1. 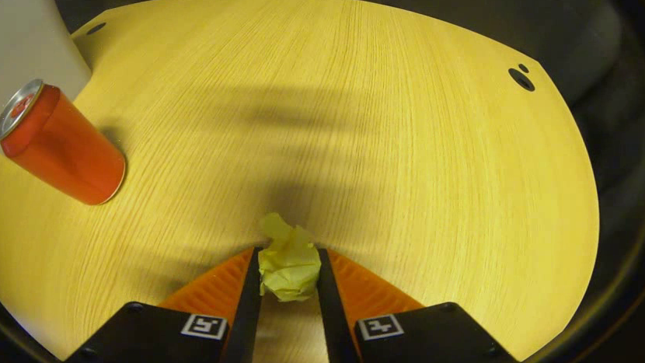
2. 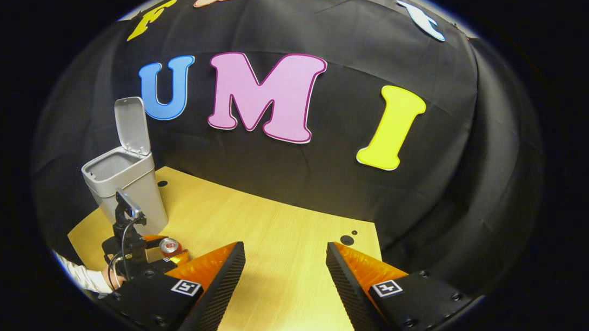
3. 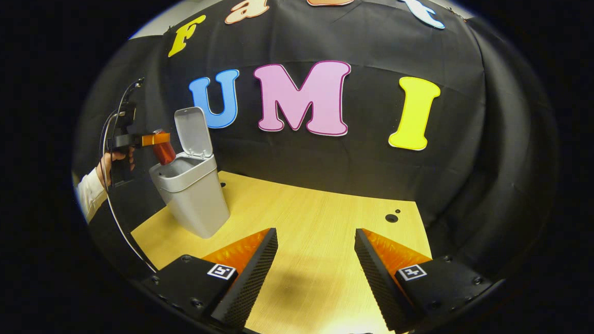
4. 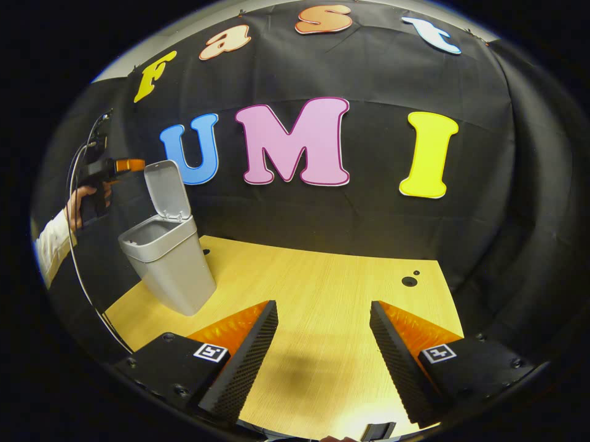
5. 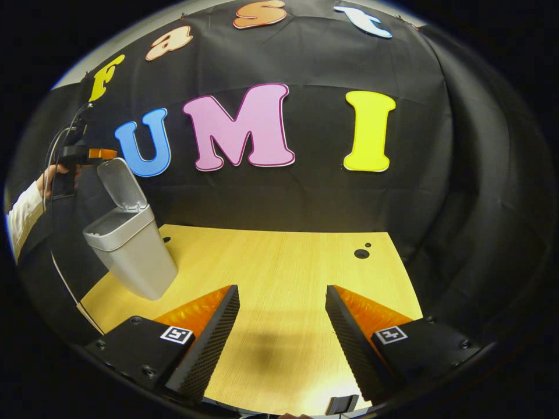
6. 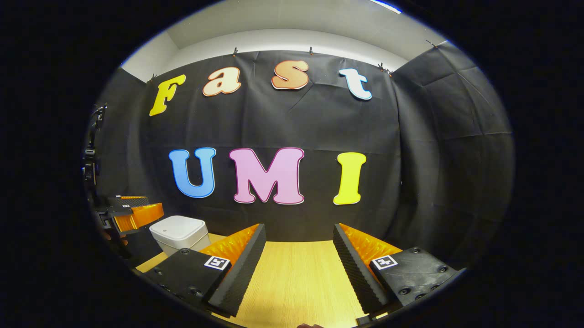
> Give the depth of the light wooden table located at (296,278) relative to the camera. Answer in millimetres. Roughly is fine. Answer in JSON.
{"value_mm": 453}
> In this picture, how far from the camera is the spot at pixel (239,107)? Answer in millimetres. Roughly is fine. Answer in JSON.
{"value_mm": 612}
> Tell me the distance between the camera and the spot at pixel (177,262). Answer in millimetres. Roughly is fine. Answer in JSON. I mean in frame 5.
{"value_mm": 602}
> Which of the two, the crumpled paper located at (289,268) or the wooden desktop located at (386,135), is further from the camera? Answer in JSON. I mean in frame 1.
{"value": "wooden desktop"}
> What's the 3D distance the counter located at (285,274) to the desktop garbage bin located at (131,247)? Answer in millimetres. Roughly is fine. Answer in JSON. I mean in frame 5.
{"value_mm": 457}
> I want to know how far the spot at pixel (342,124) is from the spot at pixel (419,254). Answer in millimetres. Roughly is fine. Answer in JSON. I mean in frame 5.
{"value_mm": 712}
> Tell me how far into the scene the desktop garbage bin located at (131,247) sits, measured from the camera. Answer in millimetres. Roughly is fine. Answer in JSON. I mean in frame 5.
{"value_mm": 362}
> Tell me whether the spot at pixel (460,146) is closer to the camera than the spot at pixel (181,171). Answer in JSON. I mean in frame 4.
{"value": true}
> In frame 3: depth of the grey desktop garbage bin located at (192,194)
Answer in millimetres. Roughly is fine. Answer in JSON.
{"value_mm": 417}
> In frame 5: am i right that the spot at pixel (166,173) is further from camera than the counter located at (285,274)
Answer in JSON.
{"value": true}
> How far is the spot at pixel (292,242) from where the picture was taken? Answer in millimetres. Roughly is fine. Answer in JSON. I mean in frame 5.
{"value_mm": 690}
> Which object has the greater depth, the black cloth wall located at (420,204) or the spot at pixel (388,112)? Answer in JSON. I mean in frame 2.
{"value": "black cloth wall located at (420,204)"}
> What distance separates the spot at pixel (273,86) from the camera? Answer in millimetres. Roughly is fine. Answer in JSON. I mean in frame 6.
{"value_mm": 615}
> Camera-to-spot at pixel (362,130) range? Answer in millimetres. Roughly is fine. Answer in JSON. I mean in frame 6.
{"value_mm": 658}
